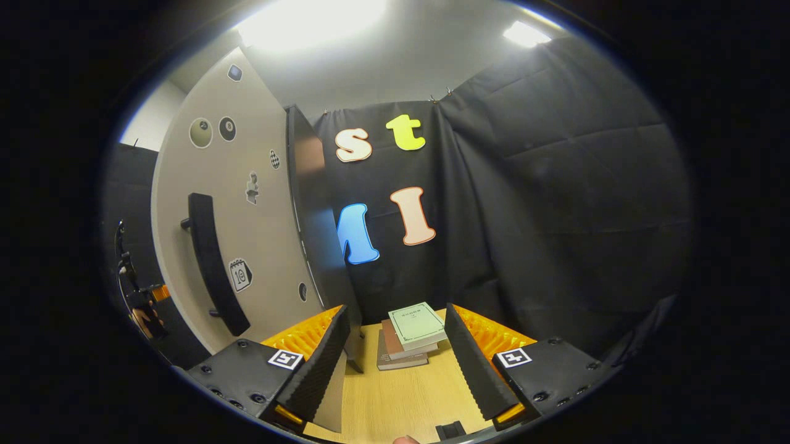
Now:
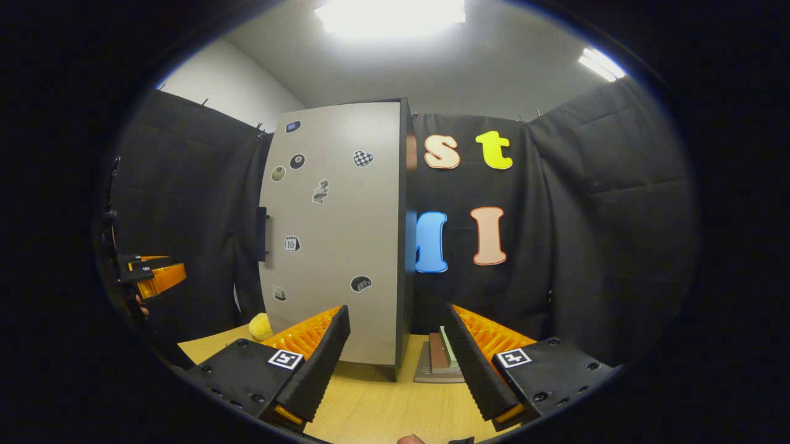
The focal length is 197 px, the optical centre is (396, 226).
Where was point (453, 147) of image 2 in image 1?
[363, 138]
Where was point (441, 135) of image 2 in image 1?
[351, 129]
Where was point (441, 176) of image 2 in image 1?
[354, 169]
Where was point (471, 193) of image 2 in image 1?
[387, 179]
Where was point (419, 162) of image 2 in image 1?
[329, 160]
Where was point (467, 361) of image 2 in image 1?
on the gripper
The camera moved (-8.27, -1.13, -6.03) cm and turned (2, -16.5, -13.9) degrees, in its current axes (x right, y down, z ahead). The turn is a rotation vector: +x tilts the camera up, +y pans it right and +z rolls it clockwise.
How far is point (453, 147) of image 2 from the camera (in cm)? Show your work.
Same point in image 1: (363, 138)
Lens distortion: too large to triangulate
Estimated depth ≈ 101.4 cm
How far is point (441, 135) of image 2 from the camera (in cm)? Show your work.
Same point in image 1: (351, 129)
Lens distortion: too large to triangulate
Estimated depth ≈ 104.0 cm
